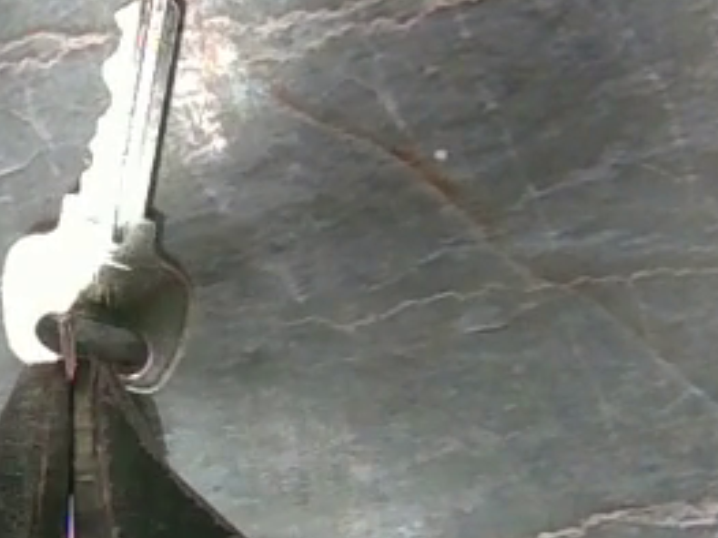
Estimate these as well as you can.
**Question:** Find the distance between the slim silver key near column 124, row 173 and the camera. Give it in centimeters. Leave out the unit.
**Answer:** 14.2

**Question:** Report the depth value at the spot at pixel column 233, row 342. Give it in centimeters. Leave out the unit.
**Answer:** 15.0

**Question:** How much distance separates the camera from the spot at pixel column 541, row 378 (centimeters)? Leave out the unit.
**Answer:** 14.6

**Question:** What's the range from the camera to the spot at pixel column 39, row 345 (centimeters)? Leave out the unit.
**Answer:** 15.4

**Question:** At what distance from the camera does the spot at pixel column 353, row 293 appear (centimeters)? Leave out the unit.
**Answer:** 14.5

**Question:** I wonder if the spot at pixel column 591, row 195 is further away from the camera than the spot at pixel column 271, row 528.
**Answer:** No

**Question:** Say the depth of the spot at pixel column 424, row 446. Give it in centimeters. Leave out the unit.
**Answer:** 15.2

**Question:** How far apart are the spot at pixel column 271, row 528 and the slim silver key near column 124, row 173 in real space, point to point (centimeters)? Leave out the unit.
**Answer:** 5.4

